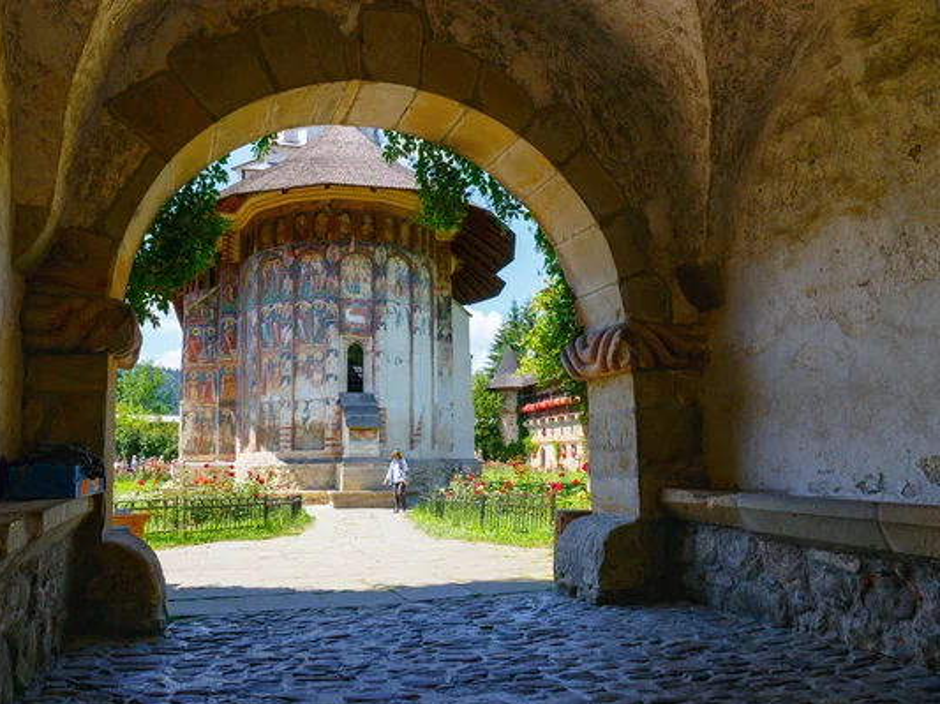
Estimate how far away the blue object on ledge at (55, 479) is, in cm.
328.1
